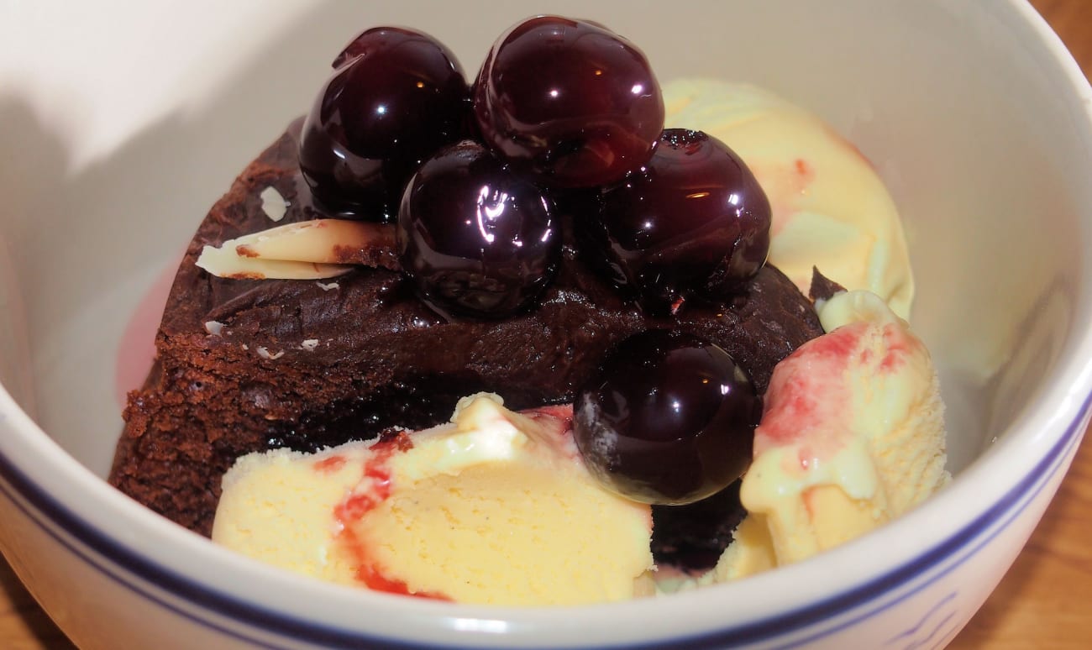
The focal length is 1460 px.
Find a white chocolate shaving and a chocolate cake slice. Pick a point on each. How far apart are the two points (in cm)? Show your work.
White chocolate shaving: pixel (295, 249), depth ≈ 17.7 cm
Chocolate cake slice: pixel (377, 351), depth ≈ 17.8 cm
Difference across the image ≈ 1.6 cm
Depth difference = 17.8 − 17.7 = 0.1 cm
Straight-line distance = √(difference across the image² + depth difference²) = √(1.6² + 0.1²) = 1.6 cm
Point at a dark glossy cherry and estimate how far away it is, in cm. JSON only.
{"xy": [382, 119], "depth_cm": 17.2}
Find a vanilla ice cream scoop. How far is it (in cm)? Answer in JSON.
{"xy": [444, 512], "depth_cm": 16.6}
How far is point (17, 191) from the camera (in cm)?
18.6
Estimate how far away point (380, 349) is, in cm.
17.8
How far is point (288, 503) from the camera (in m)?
0.172
